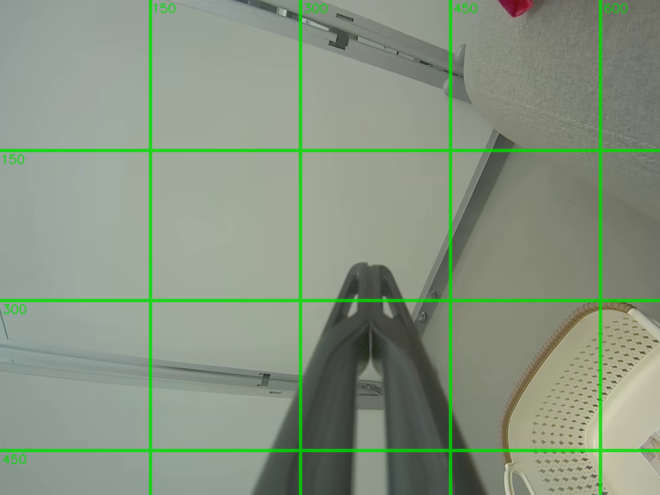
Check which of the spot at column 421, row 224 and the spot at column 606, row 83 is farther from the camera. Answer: the spot at column 421, row 224
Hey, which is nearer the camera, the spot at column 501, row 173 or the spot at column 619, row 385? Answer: the spot at column 619, row 385
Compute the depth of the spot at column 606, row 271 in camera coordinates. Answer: 20.0 inches
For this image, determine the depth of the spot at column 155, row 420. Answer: 36.4 inches
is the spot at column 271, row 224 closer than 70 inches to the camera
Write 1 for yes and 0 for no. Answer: 1
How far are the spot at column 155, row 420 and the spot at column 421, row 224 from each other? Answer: 34.8 inches
